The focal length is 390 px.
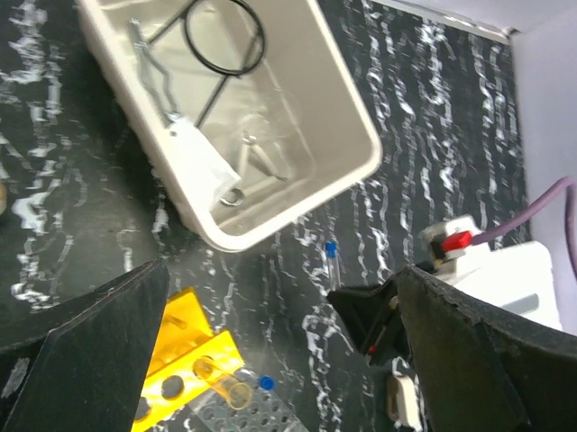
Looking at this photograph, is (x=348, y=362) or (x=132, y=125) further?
(x=348, y=362)

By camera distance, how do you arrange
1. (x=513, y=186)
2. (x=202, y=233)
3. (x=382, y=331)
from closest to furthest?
1. (x=202, y=233)
2. (x=382, y=331)
3. (x=513, y=186)

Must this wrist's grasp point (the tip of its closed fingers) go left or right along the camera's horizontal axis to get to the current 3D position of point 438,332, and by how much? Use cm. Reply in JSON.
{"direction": "right", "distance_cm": 4.5}

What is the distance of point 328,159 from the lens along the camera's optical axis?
0.464 m

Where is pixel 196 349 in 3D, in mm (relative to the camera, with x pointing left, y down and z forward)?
(85, 123, 356)

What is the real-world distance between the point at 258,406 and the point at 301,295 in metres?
0.144

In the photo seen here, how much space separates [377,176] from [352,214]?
79 millimetres

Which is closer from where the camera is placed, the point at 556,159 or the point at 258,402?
the point at 258,402

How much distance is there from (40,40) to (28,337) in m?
0.439

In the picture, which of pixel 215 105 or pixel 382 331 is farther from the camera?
pixel 215 105

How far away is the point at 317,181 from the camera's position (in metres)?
0.474

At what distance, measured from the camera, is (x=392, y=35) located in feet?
2.126

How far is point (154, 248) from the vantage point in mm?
434

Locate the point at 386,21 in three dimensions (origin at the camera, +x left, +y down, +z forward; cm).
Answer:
(-16.2, -32.2, 64.4)

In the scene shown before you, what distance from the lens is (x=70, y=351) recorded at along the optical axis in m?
0.081

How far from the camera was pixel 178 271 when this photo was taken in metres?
0.443

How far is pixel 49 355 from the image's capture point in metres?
0.074

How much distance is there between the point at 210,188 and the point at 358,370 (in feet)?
1.071

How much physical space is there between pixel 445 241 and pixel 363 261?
26.7 cm

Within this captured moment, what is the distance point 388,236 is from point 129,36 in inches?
17.16

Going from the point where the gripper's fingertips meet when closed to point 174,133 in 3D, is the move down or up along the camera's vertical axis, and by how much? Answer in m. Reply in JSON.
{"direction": "up", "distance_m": 0.110}

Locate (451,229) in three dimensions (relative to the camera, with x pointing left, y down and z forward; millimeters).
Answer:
(-130, 11, 311)

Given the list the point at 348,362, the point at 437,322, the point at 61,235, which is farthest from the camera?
the point at 348,362

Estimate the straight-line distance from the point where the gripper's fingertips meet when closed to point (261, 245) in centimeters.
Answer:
34.8

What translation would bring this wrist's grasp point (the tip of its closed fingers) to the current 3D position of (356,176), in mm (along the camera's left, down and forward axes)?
(-72, -59, 245)

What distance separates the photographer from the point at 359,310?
39.8 centimetres

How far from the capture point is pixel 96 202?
0.410 meters
